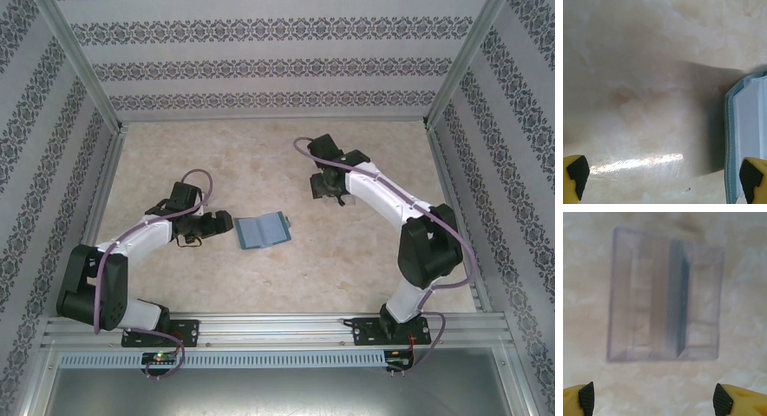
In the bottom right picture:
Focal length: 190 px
Tell me how far into the scene the cards located at (678, 299) sits, measured from the camera.
=> 8.6 inches
The cards located at (678, 299) sits on which side of the fingers, left or right?
=> Right
